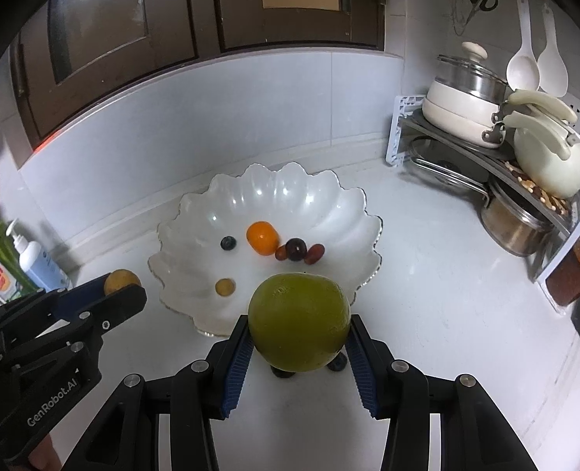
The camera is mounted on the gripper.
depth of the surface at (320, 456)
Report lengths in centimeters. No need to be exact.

15 centimetres

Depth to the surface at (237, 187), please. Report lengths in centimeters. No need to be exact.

37 centimetres

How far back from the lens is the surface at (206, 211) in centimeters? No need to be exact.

35 centimetres

